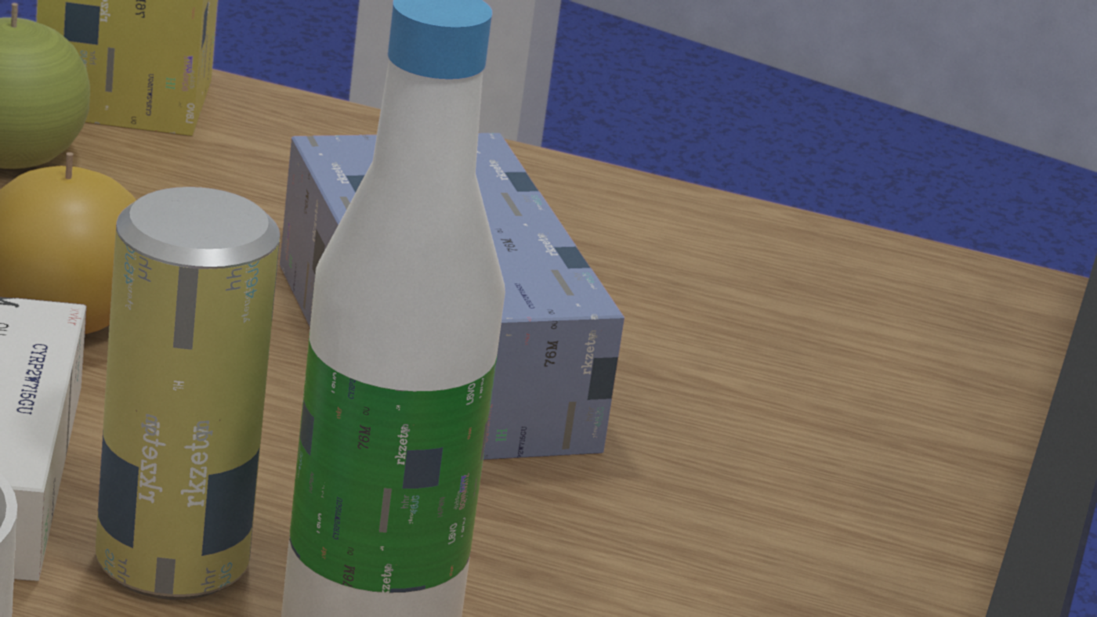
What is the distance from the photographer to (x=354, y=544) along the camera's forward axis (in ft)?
3.095

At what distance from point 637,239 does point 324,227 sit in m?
0.187

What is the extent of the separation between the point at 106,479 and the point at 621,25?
304.0cm

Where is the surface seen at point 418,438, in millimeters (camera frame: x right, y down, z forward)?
(-41, 41, 925)

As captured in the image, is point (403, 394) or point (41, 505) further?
point (41, 505)

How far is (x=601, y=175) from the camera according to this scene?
53.13 inches

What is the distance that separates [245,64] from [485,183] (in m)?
2.567

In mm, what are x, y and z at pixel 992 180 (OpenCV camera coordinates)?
(554, -160, 3687)

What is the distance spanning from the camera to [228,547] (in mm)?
999

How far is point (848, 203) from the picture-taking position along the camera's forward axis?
3574mm

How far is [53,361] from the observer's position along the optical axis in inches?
41.81

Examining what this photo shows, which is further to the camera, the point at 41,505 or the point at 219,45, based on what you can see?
the point at 219,45

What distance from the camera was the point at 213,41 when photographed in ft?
4.506

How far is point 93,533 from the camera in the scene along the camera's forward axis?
3.390ft

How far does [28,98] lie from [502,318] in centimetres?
27.2

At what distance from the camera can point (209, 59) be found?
4.478 feet

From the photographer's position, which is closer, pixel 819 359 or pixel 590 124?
pixel 819 359
